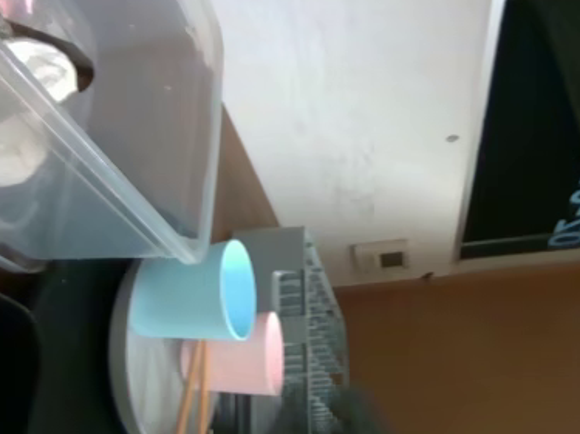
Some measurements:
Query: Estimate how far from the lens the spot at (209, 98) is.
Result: 33.2cm
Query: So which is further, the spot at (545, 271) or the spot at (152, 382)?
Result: the spot at (545, 271)
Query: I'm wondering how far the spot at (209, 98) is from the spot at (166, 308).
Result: 15.1cm
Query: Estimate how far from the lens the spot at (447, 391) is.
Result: 110.1cm
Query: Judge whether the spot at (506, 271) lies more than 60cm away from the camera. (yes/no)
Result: yes
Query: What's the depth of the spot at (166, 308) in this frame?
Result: 36.6cm
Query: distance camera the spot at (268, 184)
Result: 90.3cm
